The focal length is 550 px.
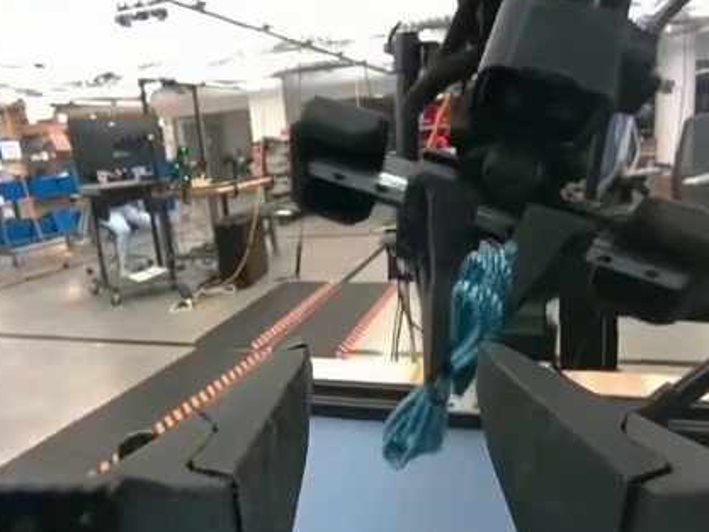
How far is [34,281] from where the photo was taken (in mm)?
5309

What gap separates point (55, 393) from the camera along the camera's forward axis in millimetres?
2957

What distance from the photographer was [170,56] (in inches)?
198.32

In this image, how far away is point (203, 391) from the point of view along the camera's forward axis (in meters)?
2.83

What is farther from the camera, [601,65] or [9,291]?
[9,291]

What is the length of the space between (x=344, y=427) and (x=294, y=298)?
12.012 feet

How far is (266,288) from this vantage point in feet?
15.24

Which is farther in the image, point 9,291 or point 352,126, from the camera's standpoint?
point 9,291

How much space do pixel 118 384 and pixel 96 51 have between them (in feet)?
11.48

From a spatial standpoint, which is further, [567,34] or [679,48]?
[679,48]

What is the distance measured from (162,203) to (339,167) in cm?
472.1

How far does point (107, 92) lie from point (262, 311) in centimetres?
290.3

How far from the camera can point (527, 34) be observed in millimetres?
219

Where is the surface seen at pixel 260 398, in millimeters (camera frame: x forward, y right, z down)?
(78, -13, 19)

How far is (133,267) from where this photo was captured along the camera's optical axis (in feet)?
15.39

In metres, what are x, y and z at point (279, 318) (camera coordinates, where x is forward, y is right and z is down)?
(3.876, -0.529, 0.372)

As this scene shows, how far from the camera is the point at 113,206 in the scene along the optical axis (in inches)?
179.73
